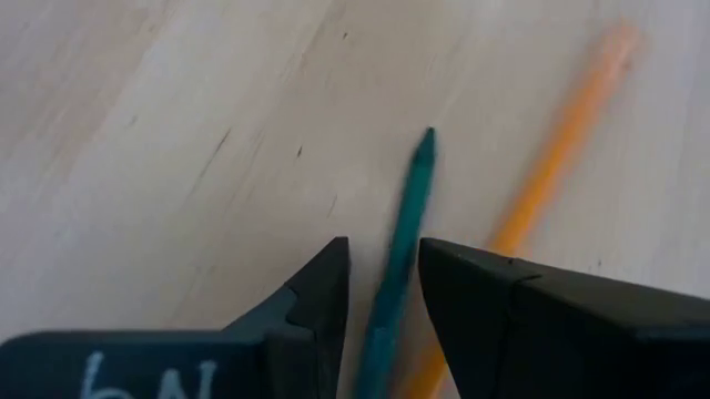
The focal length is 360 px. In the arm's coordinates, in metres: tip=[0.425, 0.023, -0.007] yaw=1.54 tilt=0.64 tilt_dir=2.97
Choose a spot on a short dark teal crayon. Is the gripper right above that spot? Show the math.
Short dark teal crayon: pixel (402, 249)
Where the gripper would land: (387, 259)
Offset right in the image ≈ 0.004 m
Offset up in the image ≈ 0.002 m
Image right, in the arm's axes = (cos(yaw), sin(yaw)) = (cos(1.54), sin(1.54)) = (0.031, 1.000)
Image up, in the arm's axes = (-sin(yaw), cos(yaw)) = (-1.000, 0.031)
Move = offset right * image right + offset up * image up = 0.004 * (0.031, 1.000) + 0.002 * (-1.000, 0.031) = (-0.002, 0.004) m
New position = tip + move = (0.425, 0.023) + (-0.002, 0.004) = (0.423, 0.027) m
Length of the move = sqrt((-0.002)^2 + 0.004^2) = 0.004 m
Lined up (within 0.02 m)? 0.004 < 0.02, so yes
